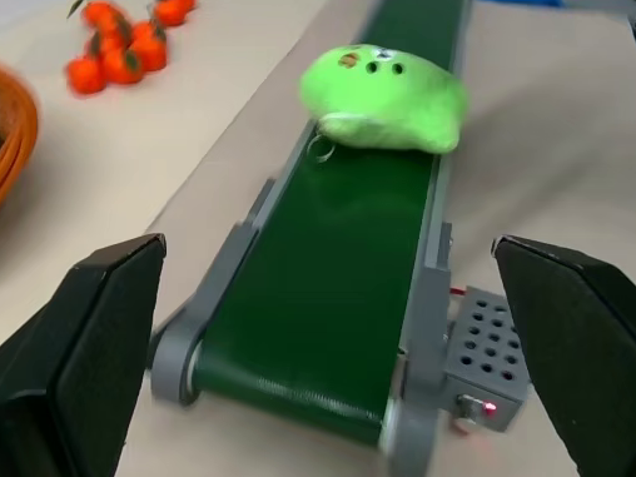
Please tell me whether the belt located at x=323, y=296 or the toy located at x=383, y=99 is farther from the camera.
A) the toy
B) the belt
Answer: A)
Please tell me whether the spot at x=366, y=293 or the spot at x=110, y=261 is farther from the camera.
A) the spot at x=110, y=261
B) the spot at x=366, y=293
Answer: B)
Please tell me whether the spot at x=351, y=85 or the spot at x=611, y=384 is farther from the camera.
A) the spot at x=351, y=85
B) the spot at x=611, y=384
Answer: A)
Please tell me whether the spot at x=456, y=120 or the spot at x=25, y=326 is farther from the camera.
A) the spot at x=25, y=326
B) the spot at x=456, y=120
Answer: B)
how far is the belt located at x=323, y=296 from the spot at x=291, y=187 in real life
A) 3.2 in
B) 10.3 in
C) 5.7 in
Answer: A)
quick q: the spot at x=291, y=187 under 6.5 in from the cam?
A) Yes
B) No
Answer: B)
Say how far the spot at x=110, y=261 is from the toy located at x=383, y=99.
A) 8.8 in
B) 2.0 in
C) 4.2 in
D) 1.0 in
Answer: A)
